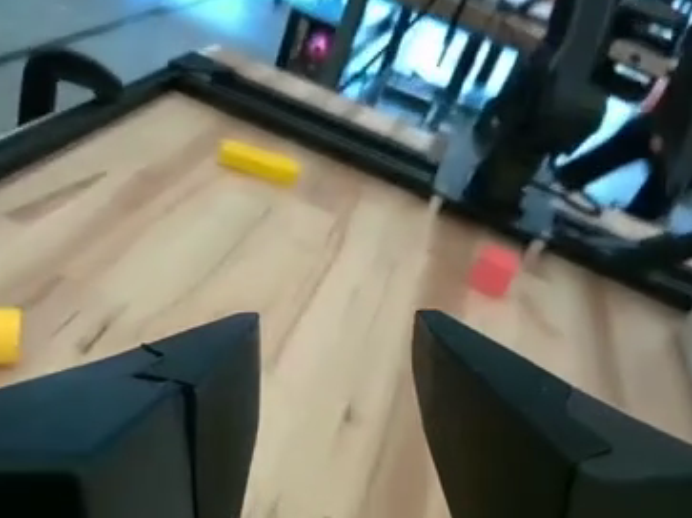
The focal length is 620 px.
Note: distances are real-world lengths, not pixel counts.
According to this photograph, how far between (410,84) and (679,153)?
8.977 ft

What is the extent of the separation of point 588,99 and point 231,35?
3.085 meters

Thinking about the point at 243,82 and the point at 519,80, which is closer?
the point at 519,80

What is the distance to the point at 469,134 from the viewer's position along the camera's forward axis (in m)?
0.757

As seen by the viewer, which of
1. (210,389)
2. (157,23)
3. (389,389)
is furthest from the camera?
(157,23)

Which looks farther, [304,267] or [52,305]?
[304,267]

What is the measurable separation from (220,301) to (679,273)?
48.9 centimetres

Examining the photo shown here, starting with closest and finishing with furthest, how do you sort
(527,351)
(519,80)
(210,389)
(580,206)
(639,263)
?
(210,389) → (527,351) → (519,80) → (639,263) → (580,206)

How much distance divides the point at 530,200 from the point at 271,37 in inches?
123.55

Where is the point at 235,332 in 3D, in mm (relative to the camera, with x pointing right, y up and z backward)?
(-17, -11, -95)

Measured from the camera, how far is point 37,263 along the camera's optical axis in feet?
1.265

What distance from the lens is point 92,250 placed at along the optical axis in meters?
0.415

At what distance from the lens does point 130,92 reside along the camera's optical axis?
58.7 cm

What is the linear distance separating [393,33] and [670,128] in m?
2.690

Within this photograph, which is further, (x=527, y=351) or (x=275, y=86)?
(x=275, y=86)

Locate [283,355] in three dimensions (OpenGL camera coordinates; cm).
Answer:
(-4.2, -6.2, -40.4)

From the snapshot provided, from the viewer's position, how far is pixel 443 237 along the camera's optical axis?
0.605m

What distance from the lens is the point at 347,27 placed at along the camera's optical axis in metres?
1.937

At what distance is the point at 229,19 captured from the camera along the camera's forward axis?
3.517m

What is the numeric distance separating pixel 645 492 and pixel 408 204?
1.935 feet

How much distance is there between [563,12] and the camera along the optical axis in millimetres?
575

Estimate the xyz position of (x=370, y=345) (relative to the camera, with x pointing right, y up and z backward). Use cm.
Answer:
(1.6, -6.0, -44.2)

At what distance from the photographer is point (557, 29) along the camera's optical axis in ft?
1.902
